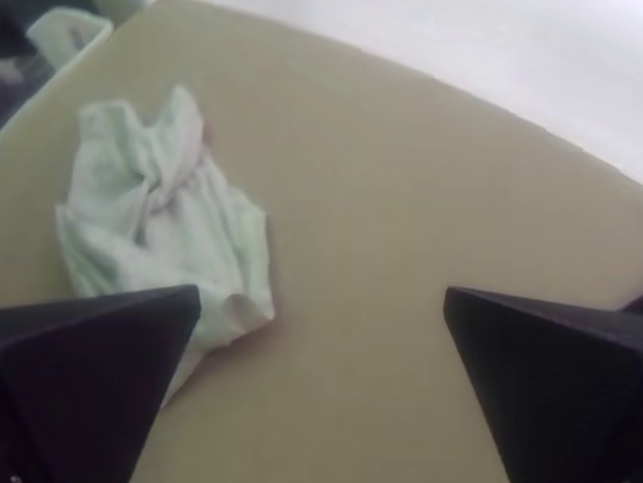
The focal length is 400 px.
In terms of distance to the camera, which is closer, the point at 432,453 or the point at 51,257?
the point at 432,453

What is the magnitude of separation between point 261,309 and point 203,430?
0.129m

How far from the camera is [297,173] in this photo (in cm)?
42.9

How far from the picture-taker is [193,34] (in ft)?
1.861

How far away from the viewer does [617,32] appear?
34.0 cm

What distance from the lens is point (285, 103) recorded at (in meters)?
0.475

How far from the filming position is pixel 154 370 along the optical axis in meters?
0.080

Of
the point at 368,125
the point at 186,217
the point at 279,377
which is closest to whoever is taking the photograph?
the point at 279,377

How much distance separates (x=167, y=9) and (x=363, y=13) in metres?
0.372

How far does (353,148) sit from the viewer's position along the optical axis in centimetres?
43.7

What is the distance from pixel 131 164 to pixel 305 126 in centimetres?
20.9

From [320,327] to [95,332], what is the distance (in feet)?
0.999

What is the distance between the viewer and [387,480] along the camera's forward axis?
294 millimetres

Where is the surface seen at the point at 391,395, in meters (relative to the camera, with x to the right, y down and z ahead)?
(0.060, 0.136, 0.325)

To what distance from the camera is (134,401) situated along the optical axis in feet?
0.237

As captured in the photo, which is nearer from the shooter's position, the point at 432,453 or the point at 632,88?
the point at 432,453

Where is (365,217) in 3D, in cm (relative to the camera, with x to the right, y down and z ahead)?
(4.4, -2.4, 39.9)

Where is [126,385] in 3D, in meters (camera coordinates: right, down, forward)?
(-0.039, 0.030, 0.070)

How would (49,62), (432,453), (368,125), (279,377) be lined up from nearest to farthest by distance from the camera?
1. (432,453)
2. (279,377)
3. (368,125)
4. (49,62)

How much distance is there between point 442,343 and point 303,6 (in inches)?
24.93

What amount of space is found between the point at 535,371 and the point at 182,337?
0.082 m

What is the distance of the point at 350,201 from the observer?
0.408m

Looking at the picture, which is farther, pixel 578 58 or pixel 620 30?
pixel 578 58
